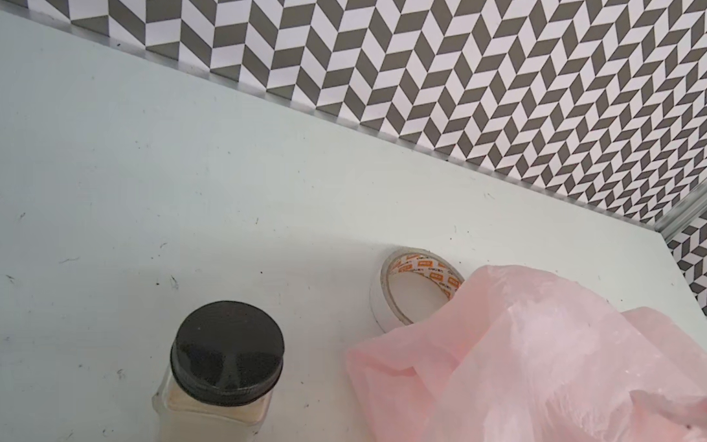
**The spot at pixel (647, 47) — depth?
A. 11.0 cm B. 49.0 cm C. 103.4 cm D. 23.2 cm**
B

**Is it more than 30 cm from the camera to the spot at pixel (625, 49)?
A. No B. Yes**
B

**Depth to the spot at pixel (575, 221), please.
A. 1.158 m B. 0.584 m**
B

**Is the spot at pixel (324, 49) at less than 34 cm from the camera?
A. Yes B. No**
B

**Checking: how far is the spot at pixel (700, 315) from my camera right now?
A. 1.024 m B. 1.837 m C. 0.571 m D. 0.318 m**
C

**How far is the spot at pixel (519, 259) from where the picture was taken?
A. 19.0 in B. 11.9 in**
A

